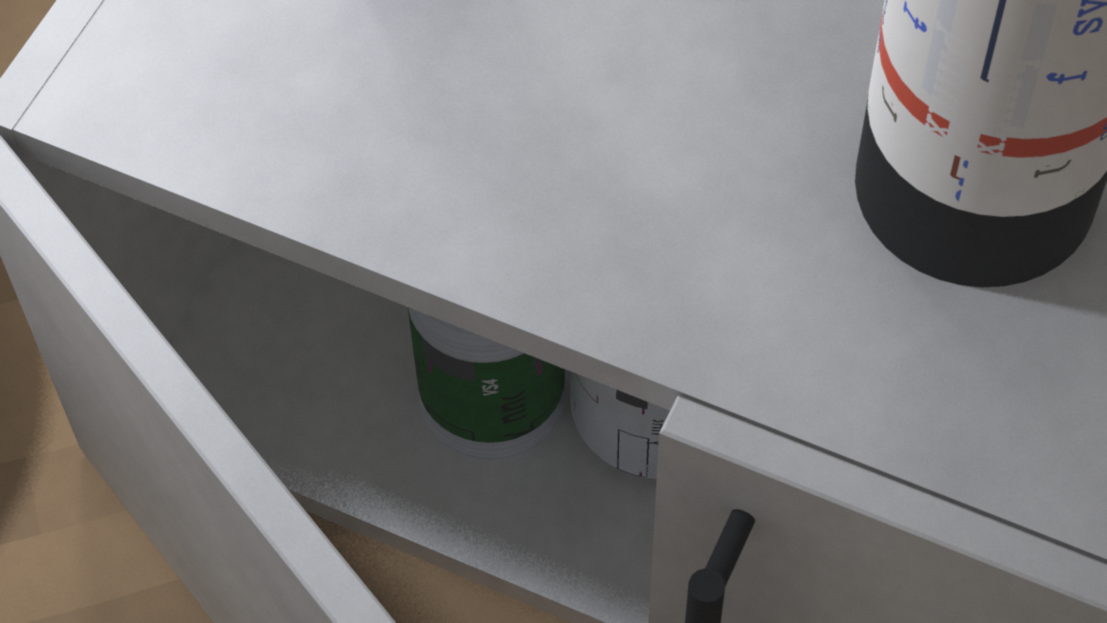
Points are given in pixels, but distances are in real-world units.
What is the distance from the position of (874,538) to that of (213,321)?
35.1 cm

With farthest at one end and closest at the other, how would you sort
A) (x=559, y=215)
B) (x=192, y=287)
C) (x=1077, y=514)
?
(x=192, y=287)
(x=559, y=215)
(x=1077, y=514)

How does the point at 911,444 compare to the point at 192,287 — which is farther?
the point at 192,287

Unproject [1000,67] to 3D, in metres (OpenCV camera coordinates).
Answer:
(0.119, -0.065, 0.614)

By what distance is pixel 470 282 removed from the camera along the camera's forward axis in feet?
2.330

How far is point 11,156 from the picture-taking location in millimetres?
737

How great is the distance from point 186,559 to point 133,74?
19.0 cm

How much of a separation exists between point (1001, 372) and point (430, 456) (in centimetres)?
28.1

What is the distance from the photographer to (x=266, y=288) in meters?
0.942

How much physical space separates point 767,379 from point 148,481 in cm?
24.0

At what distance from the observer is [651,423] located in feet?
2.787

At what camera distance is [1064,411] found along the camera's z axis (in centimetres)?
68.4

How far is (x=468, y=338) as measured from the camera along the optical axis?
821mm

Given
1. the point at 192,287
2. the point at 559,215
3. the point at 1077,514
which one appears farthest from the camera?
the point at 192,287

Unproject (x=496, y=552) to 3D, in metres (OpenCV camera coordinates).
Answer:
(-0.022, 0.092, 0.880)

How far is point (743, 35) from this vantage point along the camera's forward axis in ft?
2.485

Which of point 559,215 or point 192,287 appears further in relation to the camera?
point 192,287

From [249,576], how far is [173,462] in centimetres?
4.4

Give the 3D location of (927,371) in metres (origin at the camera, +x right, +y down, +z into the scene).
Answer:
(0.112, 0.018, 0.692)

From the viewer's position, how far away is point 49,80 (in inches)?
29.61

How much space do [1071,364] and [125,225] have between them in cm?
35.5

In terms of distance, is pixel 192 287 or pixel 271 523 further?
pixel 192 287

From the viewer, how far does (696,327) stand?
0.701m
